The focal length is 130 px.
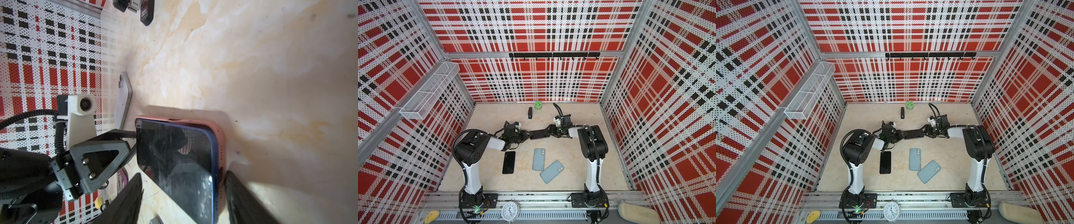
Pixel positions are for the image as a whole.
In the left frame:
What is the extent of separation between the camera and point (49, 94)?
0.53 meters

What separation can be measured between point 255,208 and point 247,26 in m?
0.10

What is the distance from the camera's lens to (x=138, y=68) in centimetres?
23.1

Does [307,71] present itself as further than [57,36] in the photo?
No

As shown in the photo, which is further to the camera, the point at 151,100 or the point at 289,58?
the point at 151,100

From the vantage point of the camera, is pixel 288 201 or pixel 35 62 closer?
pixel 288 201

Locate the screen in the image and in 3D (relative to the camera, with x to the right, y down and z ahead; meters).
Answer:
(174,155), at (-0.006, 0.041, 0.119)

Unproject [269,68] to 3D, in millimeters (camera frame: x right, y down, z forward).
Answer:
(52, -23, 74)

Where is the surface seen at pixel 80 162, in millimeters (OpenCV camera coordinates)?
(-138, 67, 171)

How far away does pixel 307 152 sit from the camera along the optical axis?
6.2 centimetres

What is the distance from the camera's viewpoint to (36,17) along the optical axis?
0.48 m

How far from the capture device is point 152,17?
0.18m

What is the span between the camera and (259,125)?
79 mm

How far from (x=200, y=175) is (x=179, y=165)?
0.084ft

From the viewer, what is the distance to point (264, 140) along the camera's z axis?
77 millimetres

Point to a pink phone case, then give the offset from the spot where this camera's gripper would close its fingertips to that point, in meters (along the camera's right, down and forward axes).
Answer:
[219, 145], offset (0.029, -0.026, -0.003)

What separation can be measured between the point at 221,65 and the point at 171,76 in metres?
0.07

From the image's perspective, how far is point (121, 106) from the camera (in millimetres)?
300

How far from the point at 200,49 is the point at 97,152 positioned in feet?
0.64
